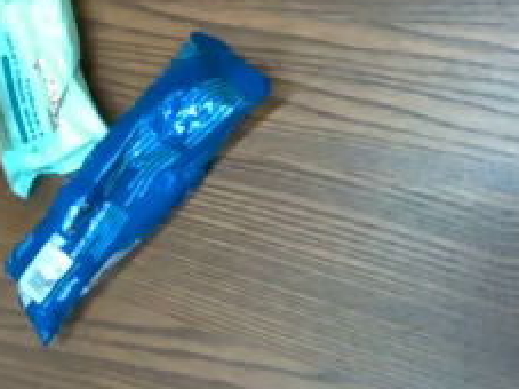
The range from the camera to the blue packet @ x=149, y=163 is 352 mm.
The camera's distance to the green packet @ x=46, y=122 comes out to 402 mm.
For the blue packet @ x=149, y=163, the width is 47 mm.
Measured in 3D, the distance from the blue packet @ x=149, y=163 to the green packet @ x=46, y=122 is 78 mm.
